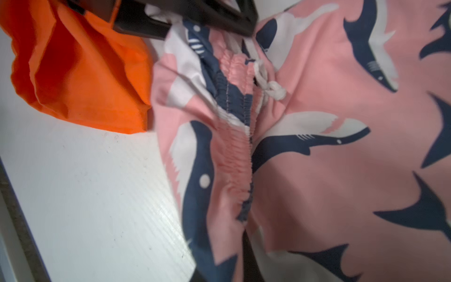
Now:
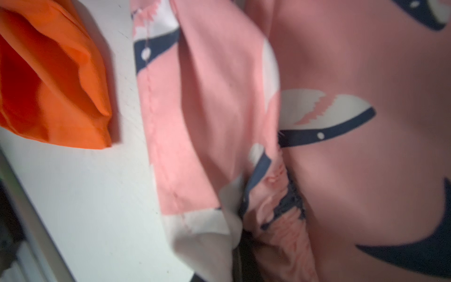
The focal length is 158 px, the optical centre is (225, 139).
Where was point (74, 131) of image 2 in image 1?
[105, 114]
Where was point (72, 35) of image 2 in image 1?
[133, 39]
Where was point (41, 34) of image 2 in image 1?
[95, 30]
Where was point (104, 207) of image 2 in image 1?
[117, 191]
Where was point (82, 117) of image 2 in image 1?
[125, 101]
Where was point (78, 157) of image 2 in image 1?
[97, 139]
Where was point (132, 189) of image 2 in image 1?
[157, 173]
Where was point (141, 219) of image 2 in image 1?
[161, 203]
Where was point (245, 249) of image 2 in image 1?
moved
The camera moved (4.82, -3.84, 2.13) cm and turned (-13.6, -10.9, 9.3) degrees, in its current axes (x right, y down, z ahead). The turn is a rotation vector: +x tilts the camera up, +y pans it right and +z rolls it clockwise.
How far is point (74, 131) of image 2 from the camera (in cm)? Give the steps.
In image 1: (105, 114)
Lens distortion: small
Without the rotation = (105, 114) rotated by (13.6, 10.9, -9.3) degrees = (137, 96)
Shift in x = 137 − 74 = 63 px
Pixels from centre = 137 − 225 = -88 px
Depth = (focal length × move right − pixels from centre × move ahead) / shift = (158 × 4.82 − (-88) × 2.13) / 63 = (761.56 − (-187.44)) / 63 = 949 / 63 = 15.1 cm
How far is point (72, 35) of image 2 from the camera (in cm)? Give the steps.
In image 1: (133, 39)
Lens distortion: small, but non-square pixels can throw off triangulation
Estimated depth ≈ 13.8 cm
